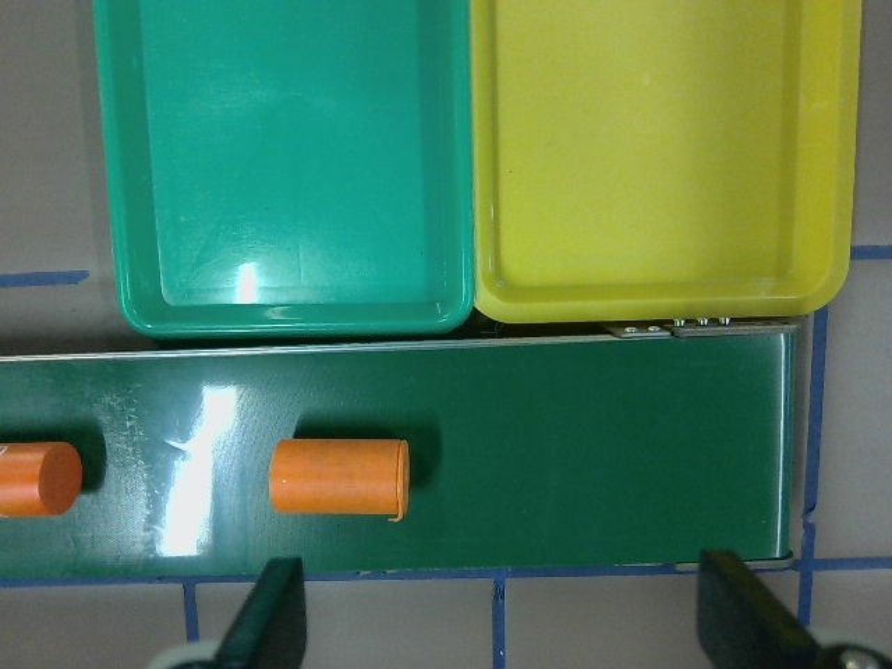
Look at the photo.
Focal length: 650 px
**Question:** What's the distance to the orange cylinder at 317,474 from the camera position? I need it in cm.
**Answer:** 40.1

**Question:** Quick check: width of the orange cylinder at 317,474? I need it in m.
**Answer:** 0.046

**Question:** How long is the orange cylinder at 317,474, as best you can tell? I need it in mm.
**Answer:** 86

